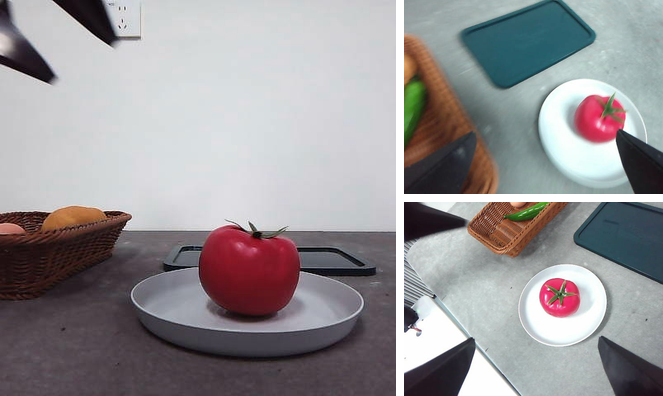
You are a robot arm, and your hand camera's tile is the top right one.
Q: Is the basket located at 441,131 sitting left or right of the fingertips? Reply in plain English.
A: Relative to the end effector, the basket located at 441,131 falls on the left.
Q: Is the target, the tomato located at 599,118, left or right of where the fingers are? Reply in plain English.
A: Relative to my fingers, the tomato located at 599,118 is on my right.
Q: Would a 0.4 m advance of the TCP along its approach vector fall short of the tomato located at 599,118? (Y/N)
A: N
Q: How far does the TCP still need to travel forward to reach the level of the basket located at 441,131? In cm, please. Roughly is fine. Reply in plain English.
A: The forward offset of the basket located at 441,131 from the gripper's fingertips along the gripper's axis is 16 cm.
